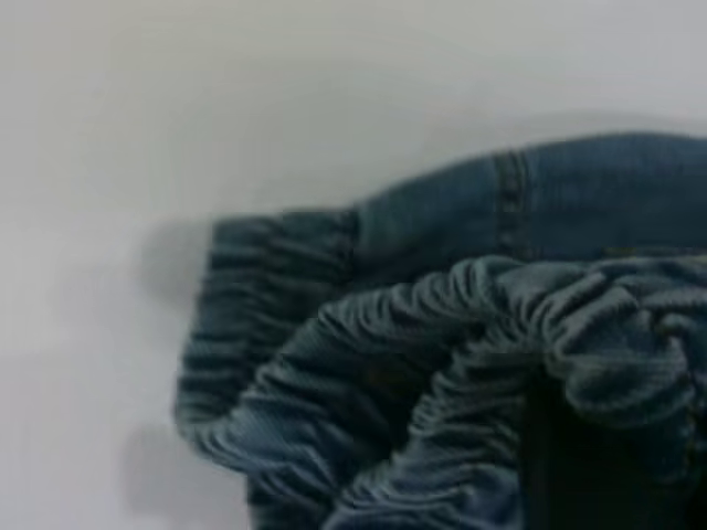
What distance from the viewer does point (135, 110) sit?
0.227 m

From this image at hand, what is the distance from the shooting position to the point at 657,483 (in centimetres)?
11.1

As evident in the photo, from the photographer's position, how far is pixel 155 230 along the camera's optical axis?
0.736ft

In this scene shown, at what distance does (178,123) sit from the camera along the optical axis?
0.750 ft

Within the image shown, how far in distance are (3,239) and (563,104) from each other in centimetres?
19.7

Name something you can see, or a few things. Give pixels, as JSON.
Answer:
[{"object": "gathered waistband", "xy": [365, 364]}]

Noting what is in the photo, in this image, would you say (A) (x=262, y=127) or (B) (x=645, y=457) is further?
(A) (x=262, y=127)

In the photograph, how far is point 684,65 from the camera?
25.8 centimetres

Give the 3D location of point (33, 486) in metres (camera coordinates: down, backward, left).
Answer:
(0.066, -0.211, 0.101)

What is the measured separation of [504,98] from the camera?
0.246 metres

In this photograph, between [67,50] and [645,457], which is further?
[67,50]

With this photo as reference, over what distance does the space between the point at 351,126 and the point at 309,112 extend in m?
0.015

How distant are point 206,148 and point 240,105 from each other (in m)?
0.019

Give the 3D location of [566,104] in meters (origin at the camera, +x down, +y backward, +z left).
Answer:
(-0.062, -0.249, -0.075)

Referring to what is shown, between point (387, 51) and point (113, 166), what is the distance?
10.2 centimetres

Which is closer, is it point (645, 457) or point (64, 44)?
point (645, 457)

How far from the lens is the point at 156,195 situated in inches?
8.87

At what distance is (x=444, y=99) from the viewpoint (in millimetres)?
243
